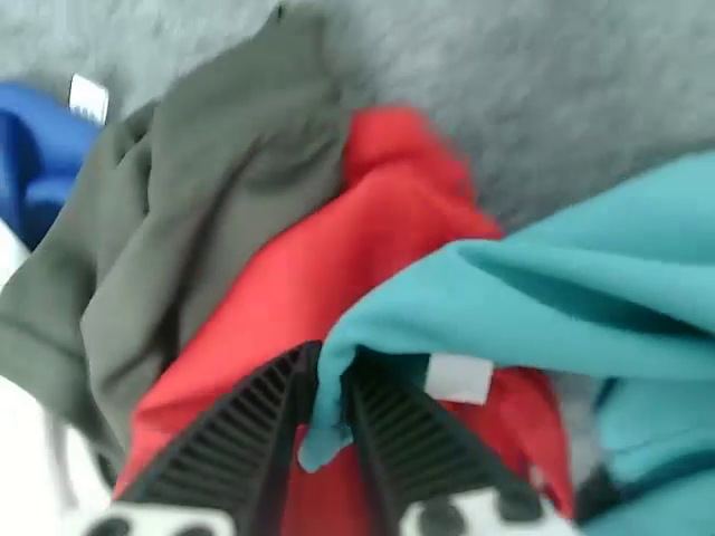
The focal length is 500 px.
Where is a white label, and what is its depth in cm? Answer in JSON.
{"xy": [87, 95], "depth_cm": 19.2}
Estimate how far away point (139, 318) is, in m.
0.138
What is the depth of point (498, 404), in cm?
13.8
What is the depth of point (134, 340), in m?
0.139
